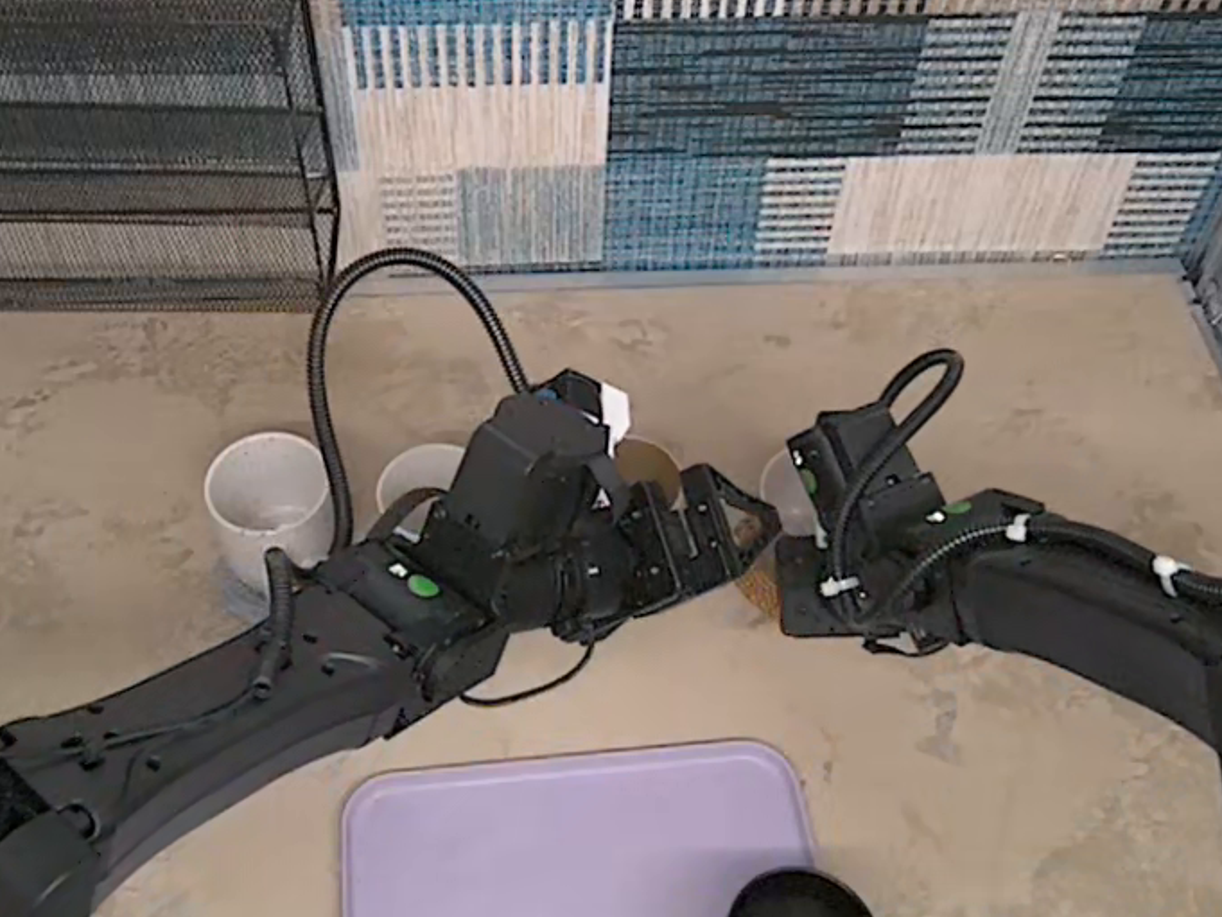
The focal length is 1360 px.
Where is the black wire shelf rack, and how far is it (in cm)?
(45, 108), 111.5 cm
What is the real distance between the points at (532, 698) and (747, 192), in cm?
61.3
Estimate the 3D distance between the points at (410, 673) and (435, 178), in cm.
66.1
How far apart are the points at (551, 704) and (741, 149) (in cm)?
60.2
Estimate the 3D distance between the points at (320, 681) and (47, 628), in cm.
52.2
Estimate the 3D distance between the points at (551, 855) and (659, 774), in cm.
9.5
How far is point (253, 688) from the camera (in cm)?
54.7
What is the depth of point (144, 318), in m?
1.21
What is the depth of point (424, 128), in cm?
114.6
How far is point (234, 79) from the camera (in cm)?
110.5
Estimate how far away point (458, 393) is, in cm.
114.5
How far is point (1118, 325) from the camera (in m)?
1.19
